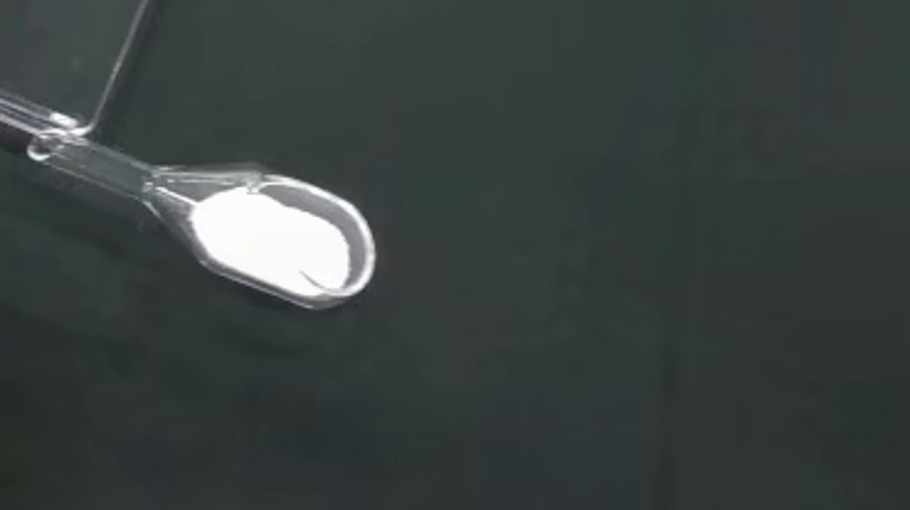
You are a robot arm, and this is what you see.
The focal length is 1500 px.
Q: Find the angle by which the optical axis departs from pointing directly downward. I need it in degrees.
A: 34°
